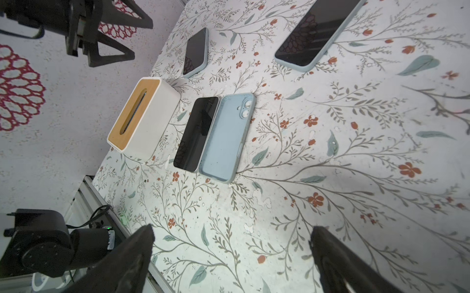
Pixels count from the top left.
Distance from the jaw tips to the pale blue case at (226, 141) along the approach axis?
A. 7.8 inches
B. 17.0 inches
A. 7.8 inches
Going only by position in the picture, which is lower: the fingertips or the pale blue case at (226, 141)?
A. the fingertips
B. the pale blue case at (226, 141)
A. the fingertips
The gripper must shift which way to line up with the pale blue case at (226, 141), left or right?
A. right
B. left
B. left
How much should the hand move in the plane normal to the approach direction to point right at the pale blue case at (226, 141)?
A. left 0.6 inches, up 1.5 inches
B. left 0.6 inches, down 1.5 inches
B. left 0.6 inches, down 1.5 inches
